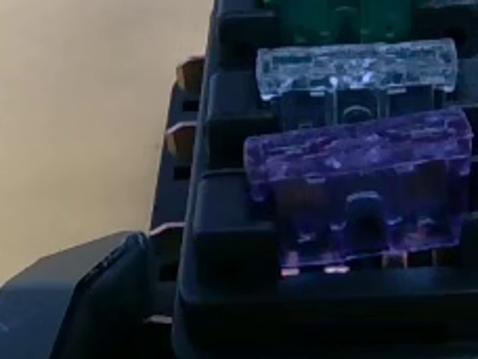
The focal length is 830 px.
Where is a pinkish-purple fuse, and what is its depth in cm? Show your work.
Pixel: (353, 192)
Edges: (259, 205), (469, 175)
Span in pixels = √((469 - 259)² + (205 - 175)²) = 212 px
Real span ≈ 2.1 cm
Depth = focal length · real span / span in pixels = 830 · 2.1 / 212 = 8.2 cm
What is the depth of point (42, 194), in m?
0.12
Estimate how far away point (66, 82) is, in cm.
14.6
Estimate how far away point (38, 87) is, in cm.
14.6
